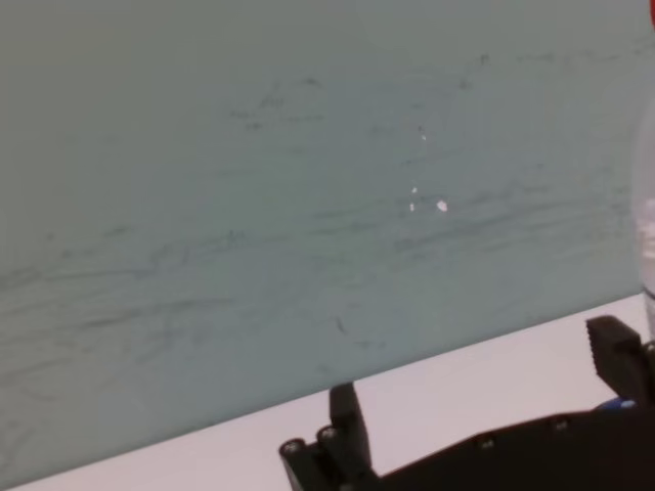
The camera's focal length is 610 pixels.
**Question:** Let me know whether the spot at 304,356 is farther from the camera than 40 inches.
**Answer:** No

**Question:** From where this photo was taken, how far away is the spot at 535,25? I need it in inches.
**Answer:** 19.8

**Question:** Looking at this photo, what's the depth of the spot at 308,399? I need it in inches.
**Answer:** 19.2

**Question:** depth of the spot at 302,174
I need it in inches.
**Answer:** 18.5

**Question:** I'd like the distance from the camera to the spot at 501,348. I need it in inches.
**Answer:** 20.1

